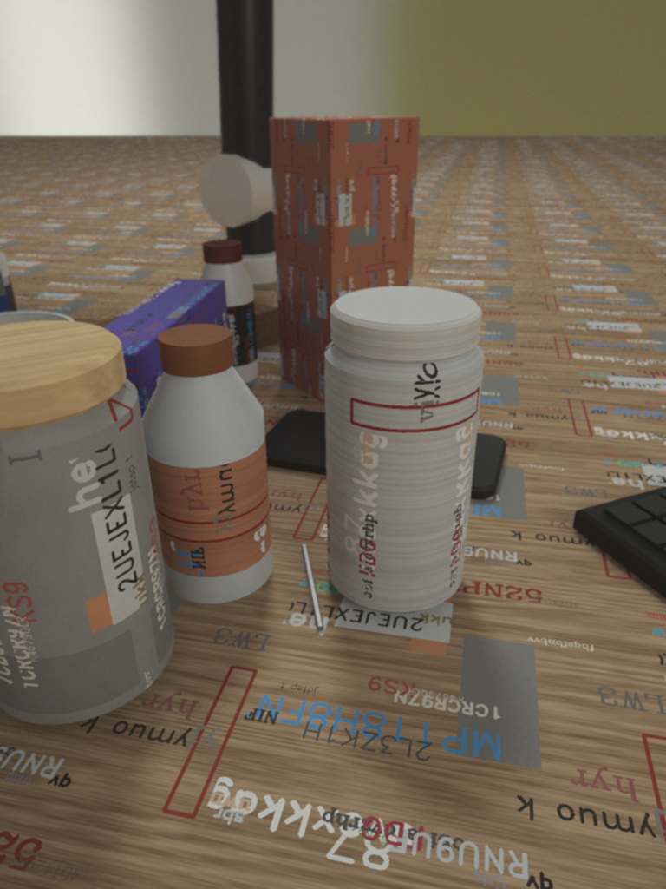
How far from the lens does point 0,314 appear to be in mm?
466

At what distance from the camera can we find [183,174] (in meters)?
2.141

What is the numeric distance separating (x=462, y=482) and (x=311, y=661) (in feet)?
0.316

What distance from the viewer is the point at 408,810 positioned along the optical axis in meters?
0.218

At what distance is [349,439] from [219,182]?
631 mm

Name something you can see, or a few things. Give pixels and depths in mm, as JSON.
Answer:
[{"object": "jar", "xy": [401, 444], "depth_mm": 257}, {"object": "box", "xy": [337, 224], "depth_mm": 446}]

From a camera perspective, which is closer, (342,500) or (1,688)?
(1,688)

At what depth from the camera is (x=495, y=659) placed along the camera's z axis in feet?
0.909

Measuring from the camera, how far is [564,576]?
1.066ft

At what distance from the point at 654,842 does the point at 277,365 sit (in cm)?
45.1

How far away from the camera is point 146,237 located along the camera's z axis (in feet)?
3.780

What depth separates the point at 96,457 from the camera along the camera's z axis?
209 mm

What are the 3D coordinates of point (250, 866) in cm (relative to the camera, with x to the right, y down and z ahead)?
(-2.5, 12.7, 20.3)

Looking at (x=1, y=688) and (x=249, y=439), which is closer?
(x=1, y=688)

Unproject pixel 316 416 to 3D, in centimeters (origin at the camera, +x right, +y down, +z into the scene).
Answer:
(-1.2, -2.0, 47.2)

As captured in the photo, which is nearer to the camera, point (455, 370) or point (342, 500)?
point (455, 370)

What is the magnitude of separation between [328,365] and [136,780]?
164mm

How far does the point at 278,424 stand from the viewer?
0.460m
